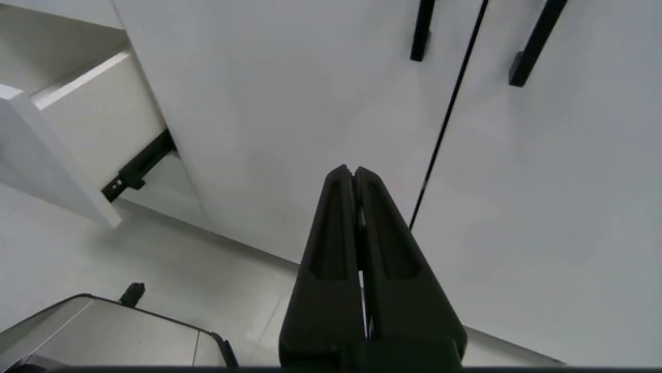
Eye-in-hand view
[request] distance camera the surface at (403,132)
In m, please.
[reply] 0.38 m
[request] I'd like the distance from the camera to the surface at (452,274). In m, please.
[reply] 0.54 m
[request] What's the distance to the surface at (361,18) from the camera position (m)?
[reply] 0.31 m
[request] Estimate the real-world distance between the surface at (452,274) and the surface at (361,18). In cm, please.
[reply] 41 cm
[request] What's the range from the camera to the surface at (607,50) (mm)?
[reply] 259 mm
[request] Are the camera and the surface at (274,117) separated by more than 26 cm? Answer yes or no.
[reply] Yes
